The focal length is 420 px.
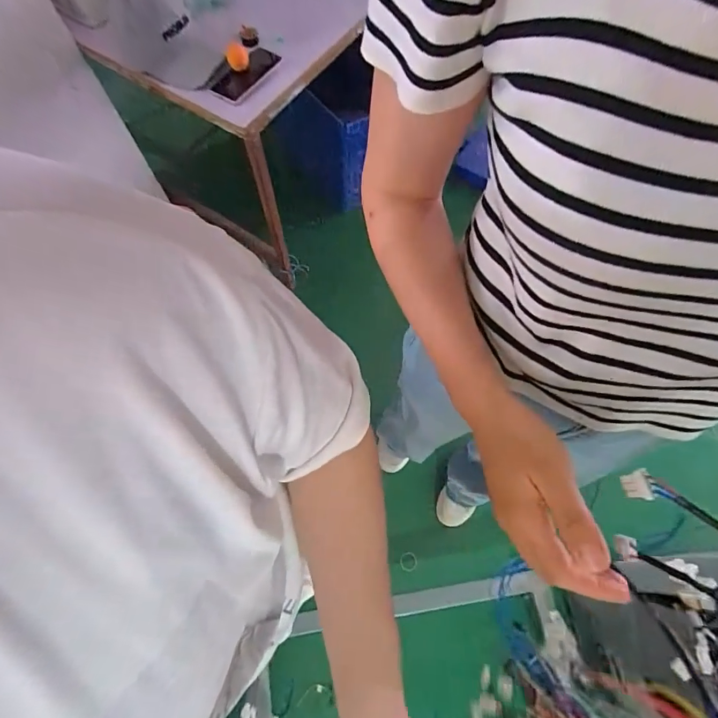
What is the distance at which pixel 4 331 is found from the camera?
11.7cm

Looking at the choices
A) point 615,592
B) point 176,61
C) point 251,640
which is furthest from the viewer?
point 176,61

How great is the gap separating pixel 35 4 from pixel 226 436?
1122mm

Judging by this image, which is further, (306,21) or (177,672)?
(306,21)

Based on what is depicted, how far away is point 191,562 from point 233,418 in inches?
2.52

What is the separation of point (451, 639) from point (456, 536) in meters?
0.249

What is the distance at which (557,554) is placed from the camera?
282mm

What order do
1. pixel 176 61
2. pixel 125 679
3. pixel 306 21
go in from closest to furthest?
pixel 125 679 < pixel 176 61 < pixel 306 21

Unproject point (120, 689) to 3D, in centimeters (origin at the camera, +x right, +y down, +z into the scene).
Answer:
(-9.2, 12.8, 16.4)

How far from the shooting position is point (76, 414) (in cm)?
13.3

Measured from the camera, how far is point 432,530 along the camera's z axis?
3.970ft

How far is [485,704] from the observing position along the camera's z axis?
1.640ft

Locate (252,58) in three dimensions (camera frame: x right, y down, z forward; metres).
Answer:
(-0.215, -0.605, 0.852)

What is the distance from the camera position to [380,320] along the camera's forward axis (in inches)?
41.44

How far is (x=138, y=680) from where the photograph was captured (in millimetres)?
168

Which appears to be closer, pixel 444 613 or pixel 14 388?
pixel 14 388

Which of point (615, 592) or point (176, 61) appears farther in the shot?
point (176, 61)

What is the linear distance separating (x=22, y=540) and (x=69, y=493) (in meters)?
0.018

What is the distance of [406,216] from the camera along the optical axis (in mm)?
384

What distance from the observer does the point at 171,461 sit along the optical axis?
0.162 m

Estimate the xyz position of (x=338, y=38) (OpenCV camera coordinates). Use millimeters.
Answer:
(-48, -739, 978)

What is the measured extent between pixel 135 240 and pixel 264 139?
2.831ft

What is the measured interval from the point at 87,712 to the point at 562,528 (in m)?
0.261
